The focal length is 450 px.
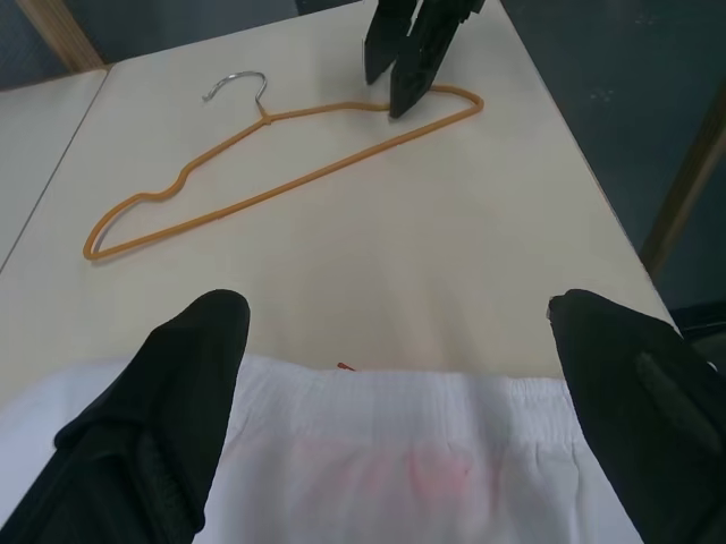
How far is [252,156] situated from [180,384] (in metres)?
0.278

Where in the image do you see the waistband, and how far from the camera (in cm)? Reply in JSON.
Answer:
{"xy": [397, 391], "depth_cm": 19.1}

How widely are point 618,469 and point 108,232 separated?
327 mm

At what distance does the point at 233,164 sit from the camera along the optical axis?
321mm

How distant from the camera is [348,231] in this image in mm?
256

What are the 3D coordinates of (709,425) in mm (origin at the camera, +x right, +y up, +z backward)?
(45, -20, -58)

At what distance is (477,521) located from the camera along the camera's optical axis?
0.508 feet

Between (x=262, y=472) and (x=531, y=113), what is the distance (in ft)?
0.841

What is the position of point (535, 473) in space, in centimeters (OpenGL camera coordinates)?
(6.2, -7.2, -16.0)

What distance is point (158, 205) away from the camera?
12.35 inches

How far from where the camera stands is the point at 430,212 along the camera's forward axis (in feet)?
0.824

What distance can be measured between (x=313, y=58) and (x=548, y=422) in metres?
0.342

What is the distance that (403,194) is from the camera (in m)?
0.265

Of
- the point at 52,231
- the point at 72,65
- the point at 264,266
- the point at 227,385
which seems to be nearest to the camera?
the point at 227,385

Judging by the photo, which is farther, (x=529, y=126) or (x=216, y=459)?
(x=529, y=126)

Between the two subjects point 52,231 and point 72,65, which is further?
point 72,65

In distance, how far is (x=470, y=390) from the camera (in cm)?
18.4

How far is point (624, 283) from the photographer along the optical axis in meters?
0.201
